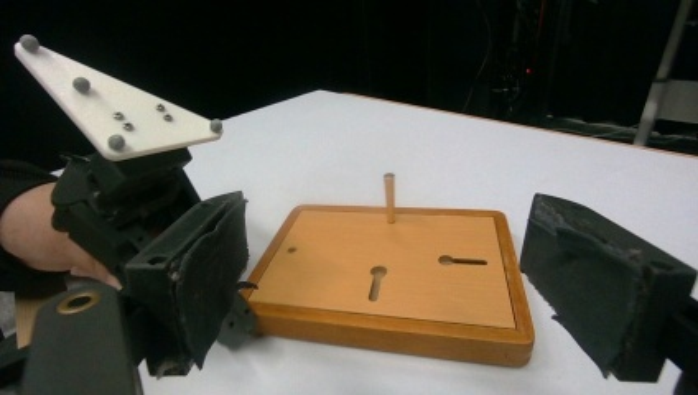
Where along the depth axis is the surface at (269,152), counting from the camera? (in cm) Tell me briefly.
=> The surface at (269,152) sits 48.4 centimetres from the camera.
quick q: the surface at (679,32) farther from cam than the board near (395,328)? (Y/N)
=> Y
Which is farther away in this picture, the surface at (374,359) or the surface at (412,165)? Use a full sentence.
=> Given the surface at (374,359) and the surface at (412,165), the farther one from the lens is the surface at (412,165).
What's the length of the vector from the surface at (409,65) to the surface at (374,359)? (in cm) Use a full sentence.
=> The distance separating the surface at (409,65) and the surface at (374,359) is roughly 186.3 centimetres.
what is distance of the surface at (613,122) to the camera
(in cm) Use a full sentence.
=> From the viewpoint of this photo, the surface at (613,122) is 191.4 centimetres away.
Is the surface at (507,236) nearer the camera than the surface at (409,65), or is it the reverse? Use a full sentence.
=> Checking the surface at (507,236) against the surface at (409,65), the one with less depth is the surface at (507,236).
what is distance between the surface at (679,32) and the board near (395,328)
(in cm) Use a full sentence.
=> A string stretched from the surface at (679,32) to the board near (395,328) would measure 173.6 centimetres.
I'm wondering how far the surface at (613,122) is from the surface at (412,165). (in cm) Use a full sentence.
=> distance from the surface at (412,165) to the surface at (613,122) is roughly 205.9 centimetres
